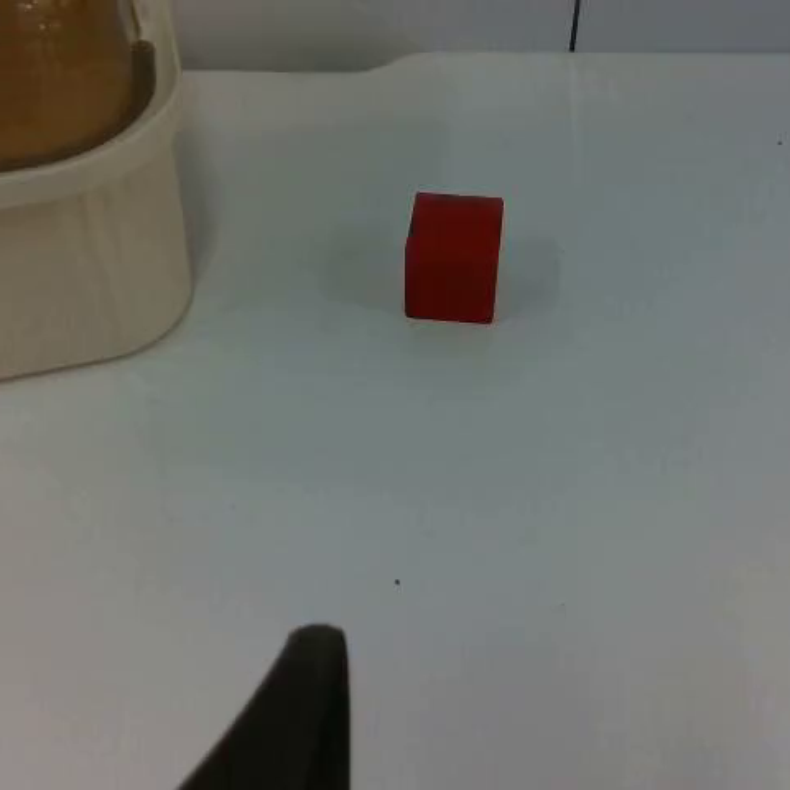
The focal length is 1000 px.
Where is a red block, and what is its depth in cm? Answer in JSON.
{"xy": [455, 257], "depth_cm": 51.2}
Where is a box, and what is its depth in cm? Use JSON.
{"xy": [23, 280], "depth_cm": 47.0}
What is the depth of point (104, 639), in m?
0.424
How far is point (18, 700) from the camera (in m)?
0.407
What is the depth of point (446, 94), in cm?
69.2
